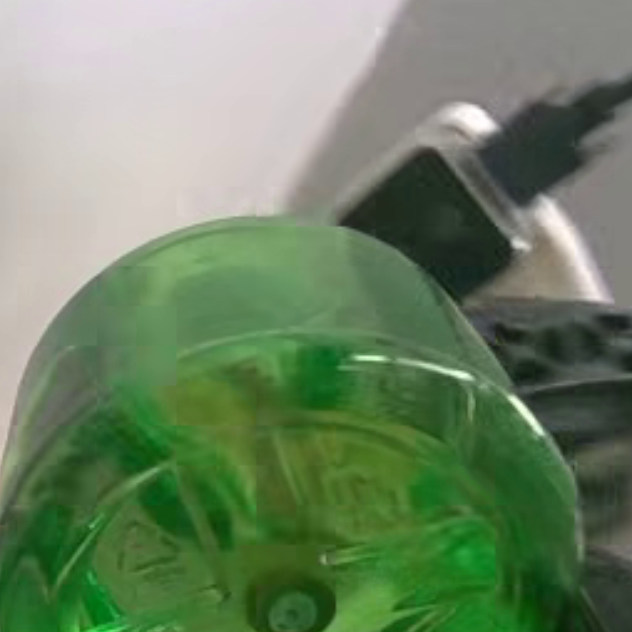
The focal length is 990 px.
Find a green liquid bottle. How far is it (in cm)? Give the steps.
Pixel: (289, 526)
Edges: (1, 487), (578, 547)
Span in pixels = sqrt((578 - 1)^2 + (547 - 487)^2) = 580 px
Real span: about 4.3 cm
Distance from the camera = focal length * real span / span in pixels = 990 * 4.3 / 580 = 7.3 cm
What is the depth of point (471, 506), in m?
0.070
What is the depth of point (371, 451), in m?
0.068
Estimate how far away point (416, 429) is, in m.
0.067
